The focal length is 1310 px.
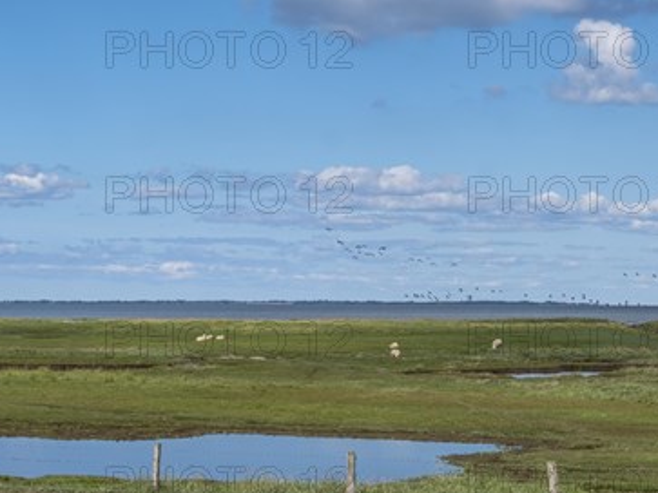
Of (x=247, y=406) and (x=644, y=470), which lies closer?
(x=644, y=470)

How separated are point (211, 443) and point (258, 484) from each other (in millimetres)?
18660

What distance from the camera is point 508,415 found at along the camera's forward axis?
217 feet

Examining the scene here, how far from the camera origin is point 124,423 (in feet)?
204

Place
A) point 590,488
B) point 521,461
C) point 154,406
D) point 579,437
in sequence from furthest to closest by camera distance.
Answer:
1. point 154,406
2. point 579,437
3. point 521,461
4. point 590,488

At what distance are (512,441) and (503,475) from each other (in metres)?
13.6

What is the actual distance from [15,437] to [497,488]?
1021 inches

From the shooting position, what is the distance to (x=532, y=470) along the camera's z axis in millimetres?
45821

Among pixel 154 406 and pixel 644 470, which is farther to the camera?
pixel 154 406

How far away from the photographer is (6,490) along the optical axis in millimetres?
35313

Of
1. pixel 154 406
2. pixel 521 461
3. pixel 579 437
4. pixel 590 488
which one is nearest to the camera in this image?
pixel 590 488

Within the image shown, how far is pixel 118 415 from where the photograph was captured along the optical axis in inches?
2549

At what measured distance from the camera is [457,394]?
77.3 meters

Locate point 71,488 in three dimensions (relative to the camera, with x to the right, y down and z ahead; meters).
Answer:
(-7.36, 6.93, 37.15)

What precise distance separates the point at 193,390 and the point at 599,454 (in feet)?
105

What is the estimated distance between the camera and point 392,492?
1488 inches

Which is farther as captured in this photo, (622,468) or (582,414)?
(582,414)

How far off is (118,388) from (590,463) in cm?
3803

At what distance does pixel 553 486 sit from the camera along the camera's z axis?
3161 cm

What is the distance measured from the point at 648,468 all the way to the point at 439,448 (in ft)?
40.8

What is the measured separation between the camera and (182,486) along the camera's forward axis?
3804 centimetres

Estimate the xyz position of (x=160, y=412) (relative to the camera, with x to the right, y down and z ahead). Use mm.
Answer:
(-8599, 8465, 66373)

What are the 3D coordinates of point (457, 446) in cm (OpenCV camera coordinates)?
(551, 860, 5627)
